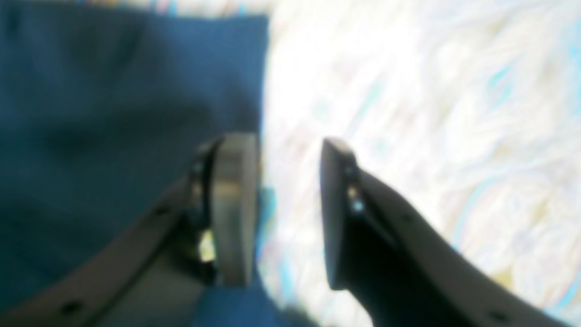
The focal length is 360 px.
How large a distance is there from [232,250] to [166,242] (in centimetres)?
2.3

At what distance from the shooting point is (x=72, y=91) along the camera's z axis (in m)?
0.18

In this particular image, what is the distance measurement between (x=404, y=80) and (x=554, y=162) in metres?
0.10

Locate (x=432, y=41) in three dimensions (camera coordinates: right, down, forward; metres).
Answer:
(0.078, -0.067, 0.203)

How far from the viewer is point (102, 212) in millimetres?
176

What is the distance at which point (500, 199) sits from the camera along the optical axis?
0.20m

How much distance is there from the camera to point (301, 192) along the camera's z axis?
0.19 meters

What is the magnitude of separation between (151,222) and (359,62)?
152mm

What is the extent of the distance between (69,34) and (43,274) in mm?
121

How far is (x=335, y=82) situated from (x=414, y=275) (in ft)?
0.47

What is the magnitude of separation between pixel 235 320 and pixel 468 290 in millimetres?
147

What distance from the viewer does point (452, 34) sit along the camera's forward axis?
205 millimetres

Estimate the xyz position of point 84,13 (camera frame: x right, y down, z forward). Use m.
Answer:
(-0.104, -0.075, 0.180)

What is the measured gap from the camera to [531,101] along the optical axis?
20.9 centimetres

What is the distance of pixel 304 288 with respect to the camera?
0.610 ft

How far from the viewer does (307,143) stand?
19.1 cm

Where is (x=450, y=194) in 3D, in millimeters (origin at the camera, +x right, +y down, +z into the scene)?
(88, 18, 199)

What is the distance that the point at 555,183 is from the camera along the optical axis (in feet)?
0.68
